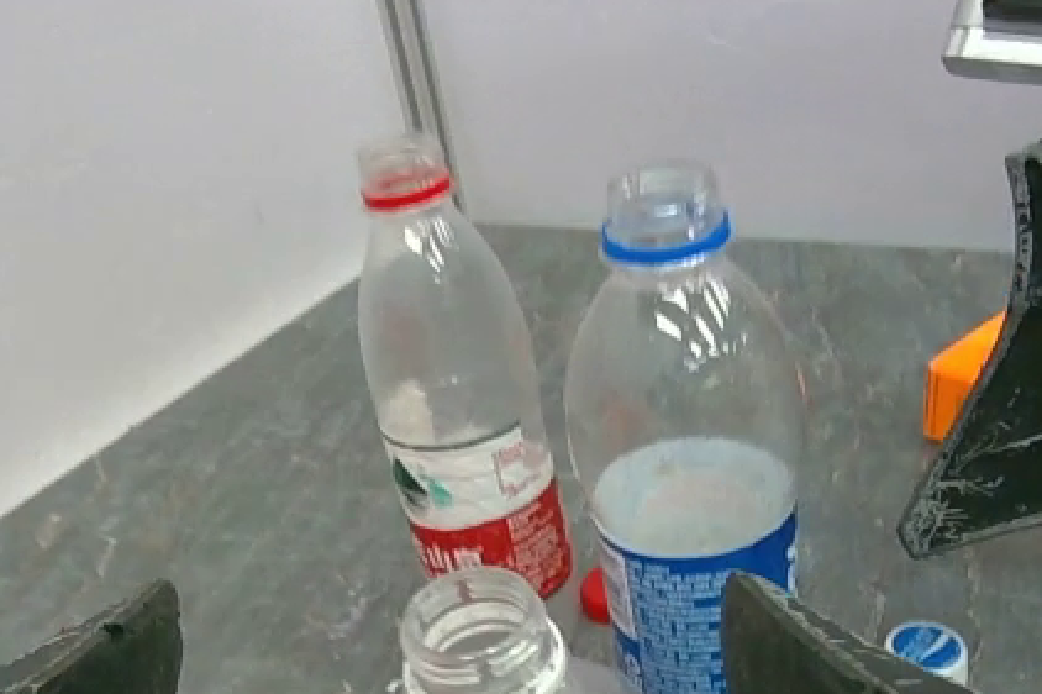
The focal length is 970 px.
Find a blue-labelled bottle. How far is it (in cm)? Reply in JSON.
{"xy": [682, 386], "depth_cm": 24.0}
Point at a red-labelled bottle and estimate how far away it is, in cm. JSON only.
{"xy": [445, 342], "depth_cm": 33.7}
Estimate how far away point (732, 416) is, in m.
0.243
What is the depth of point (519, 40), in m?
0.819
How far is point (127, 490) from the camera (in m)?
0.637
